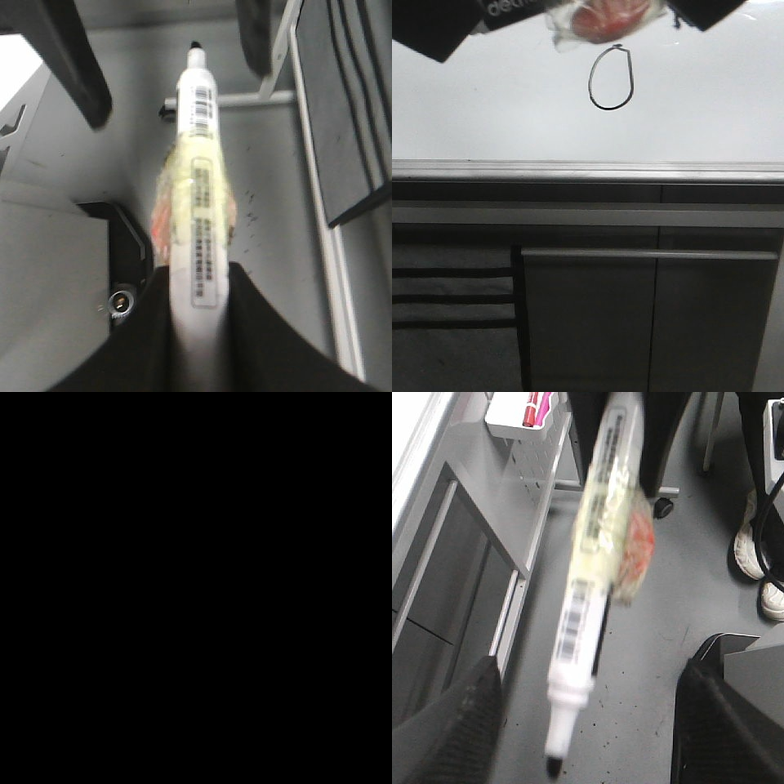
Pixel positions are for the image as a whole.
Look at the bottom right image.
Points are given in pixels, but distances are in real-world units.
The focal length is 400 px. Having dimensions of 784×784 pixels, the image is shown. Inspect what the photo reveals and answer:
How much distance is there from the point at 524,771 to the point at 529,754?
39 mm

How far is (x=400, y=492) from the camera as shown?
1.133 feet

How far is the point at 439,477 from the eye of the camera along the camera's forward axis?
0.46 metres

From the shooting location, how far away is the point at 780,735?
78mm

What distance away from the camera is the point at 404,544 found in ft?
1.22

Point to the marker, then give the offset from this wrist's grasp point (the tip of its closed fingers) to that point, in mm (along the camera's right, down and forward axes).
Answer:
(591, 572), offset (0, -33, -3)

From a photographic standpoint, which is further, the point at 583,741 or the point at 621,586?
the point at 583,741

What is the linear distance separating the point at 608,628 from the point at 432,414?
0.82 m

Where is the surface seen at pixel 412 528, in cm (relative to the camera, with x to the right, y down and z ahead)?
(-16.7, -5.7, 38.6)

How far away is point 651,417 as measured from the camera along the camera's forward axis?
0.387ft

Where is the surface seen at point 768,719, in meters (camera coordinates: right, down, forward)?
(0.037, 0.027, 0.084)

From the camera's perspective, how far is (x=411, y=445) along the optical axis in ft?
1.18

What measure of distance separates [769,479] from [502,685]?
87.6 cm

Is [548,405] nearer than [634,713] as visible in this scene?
Yes

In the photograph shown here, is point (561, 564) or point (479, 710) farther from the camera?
point (561, 564)

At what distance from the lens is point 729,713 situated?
84 mm

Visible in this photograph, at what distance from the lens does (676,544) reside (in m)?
1.19

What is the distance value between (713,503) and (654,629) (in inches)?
17.50
